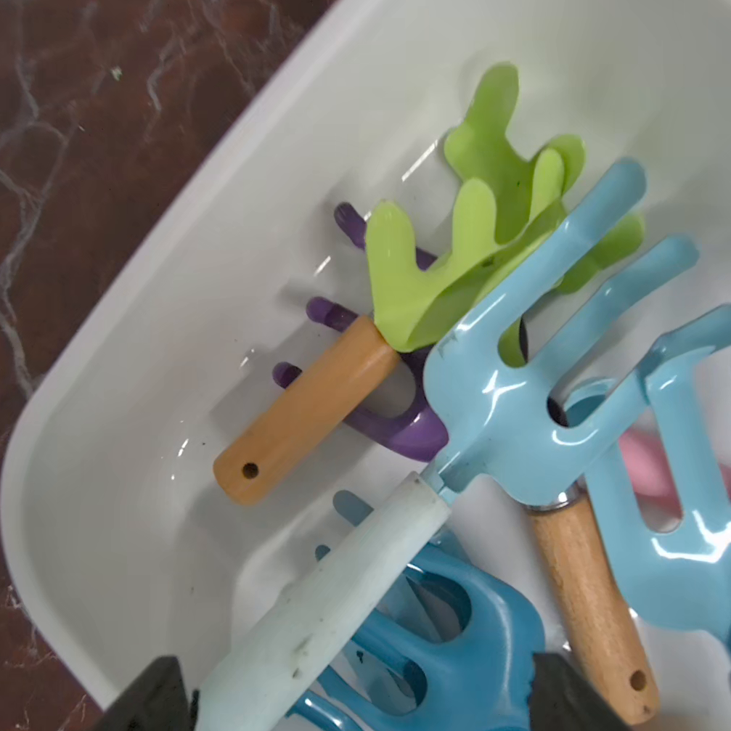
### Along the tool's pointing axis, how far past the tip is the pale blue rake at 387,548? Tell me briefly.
Approx. 0.054 m.

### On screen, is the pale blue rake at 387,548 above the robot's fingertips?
Yes.

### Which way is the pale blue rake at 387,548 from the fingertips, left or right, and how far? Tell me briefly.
0.009 m to the right, roughly.

